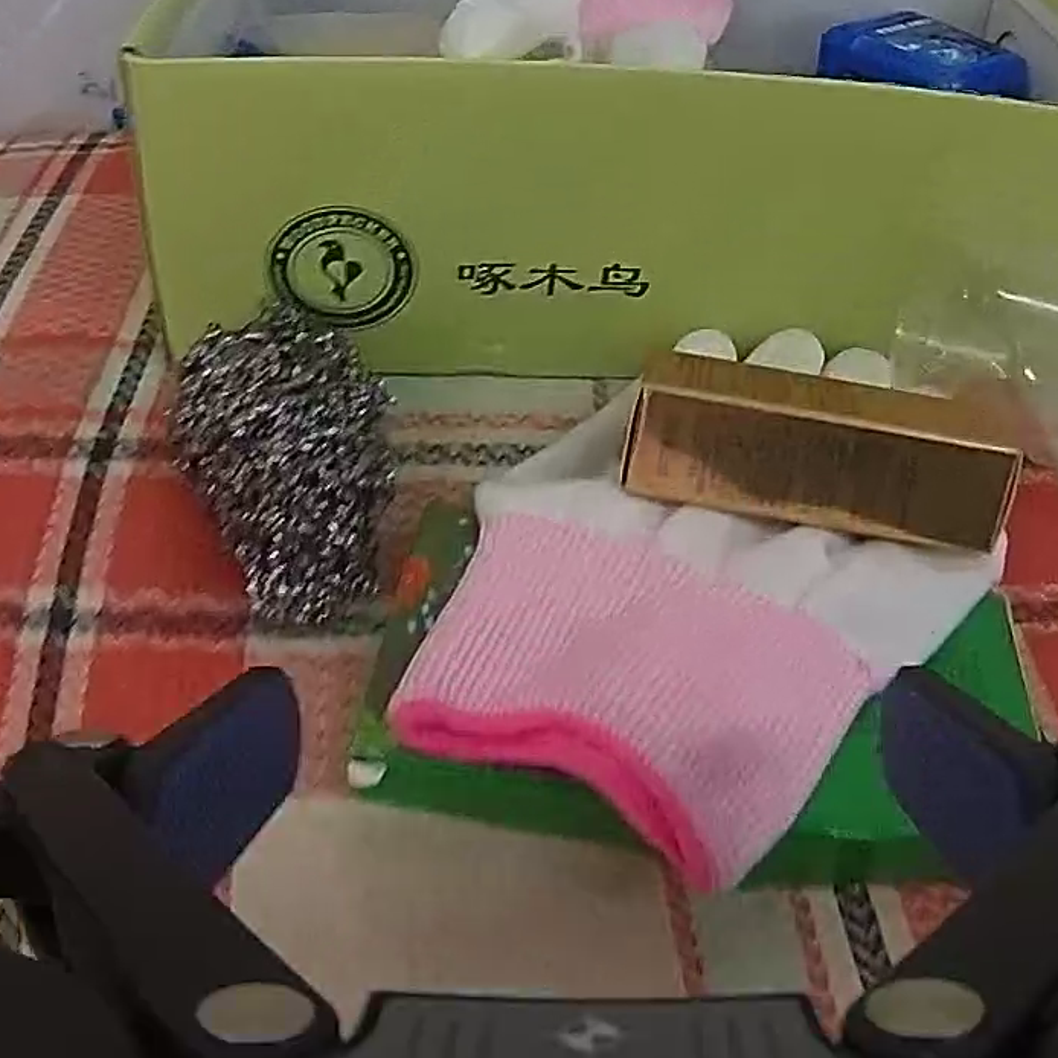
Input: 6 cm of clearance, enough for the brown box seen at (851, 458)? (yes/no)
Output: yes
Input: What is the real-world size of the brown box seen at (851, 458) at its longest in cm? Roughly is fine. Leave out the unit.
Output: 8
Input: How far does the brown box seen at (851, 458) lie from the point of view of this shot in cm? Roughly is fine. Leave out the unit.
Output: 23
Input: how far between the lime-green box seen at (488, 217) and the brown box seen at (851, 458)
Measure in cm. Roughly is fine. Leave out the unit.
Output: 10
